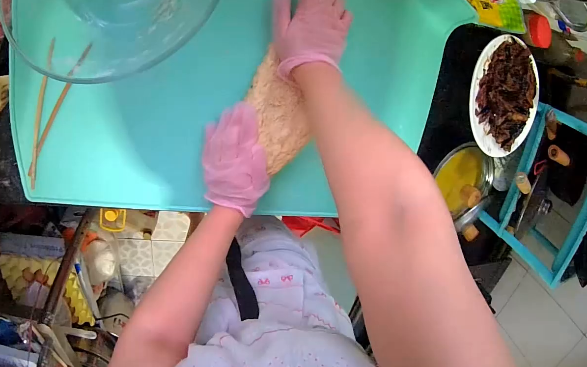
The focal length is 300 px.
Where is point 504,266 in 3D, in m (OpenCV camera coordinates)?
(0.669, 0.249, 0.754)

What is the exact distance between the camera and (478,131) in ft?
1.468

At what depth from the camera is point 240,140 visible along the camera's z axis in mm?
385

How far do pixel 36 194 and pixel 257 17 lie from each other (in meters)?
0.442

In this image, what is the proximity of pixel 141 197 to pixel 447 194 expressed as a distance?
1.831 ft

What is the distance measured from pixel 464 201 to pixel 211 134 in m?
0.488

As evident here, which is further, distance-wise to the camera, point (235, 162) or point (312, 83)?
point (235, 162)

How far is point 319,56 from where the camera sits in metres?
0.360

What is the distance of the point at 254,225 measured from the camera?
67.8cm

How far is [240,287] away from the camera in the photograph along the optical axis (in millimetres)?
439

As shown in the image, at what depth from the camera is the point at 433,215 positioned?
222mm

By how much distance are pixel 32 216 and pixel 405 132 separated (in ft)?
3.660

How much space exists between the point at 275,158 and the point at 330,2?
9.05 inches

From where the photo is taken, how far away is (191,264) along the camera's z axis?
1.140ft

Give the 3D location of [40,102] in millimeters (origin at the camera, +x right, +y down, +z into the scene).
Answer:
(-361, -122, 313)

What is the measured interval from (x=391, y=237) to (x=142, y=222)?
3.383ft

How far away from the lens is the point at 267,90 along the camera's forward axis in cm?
39.1

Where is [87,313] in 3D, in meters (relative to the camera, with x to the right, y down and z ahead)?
(-0.652, 0.420, 0.738)

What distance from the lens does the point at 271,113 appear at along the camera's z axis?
41.2cm
